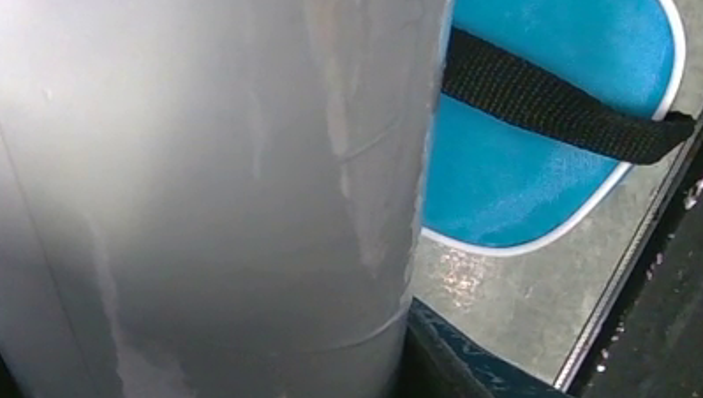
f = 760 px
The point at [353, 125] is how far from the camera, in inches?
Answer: roughly 3.0 inches
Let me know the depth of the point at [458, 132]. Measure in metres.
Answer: roughly 0.240 metres
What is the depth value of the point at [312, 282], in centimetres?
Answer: roughly 8.5 centimetres
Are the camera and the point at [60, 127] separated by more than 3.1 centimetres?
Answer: yes
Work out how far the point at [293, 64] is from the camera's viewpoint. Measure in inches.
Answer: roughly 2.7 inches
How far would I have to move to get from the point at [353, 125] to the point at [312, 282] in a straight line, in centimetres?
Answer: roughly 2.0 centimetres
